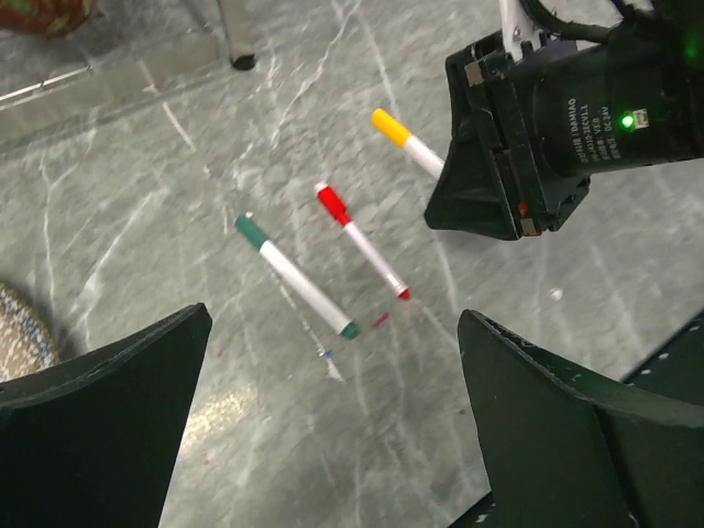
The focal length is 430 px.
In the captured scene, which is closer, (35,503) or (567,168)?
(35,503)

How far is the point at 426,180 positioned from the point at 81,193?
0.902ft

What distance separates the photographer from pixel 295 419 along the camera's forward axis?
11.00 inches

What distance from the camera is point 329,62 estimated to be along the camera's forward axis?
406mm

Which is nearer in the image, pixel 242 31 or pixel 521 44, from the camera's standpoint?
pixel 521 44

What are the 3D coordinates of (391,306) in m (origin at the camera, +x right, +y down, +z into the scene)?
(0.029, 0.029, 0.314)

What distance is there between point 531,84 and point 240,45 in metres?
0.283

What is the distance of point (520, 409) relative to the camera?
95mm

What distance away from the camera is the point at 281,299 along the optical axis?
31.1cm

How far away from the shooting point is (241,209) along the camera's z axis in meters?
0.337

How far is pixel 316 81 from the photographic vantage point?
0.395m

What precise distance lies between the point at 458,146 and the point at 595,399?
0.604 feet

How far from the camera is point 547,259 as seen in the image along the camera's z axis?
33.9 cm

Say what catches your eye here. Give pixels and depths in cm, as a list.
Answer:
- red-capped pen (363, 244): 32.5 cm
- green-capped pen (295, 277): 31.0 cm

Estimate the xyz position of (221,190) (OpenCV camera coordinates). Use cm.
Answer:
(-10.3, -6.1, 34.3)

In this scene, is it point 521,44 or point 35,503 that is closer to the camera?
point 35,503

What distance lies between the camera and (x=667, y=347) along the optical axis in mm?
317

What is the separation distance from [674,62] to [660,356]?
0.240 m
